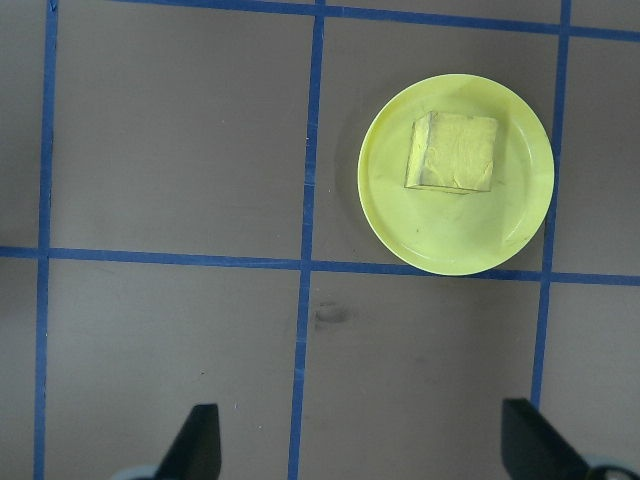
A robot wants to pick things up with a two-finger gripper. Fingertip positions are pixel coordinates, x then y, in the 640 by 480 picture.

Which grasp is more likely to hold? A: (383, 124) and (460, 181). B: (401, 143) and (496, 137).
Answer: B

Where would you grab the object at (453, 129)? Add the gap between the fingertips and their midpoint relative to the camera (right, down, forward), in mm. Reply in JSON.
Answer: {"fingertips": [[438, 203], [481, 113]], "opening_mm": 88, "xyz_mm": [122, -73, 414]}

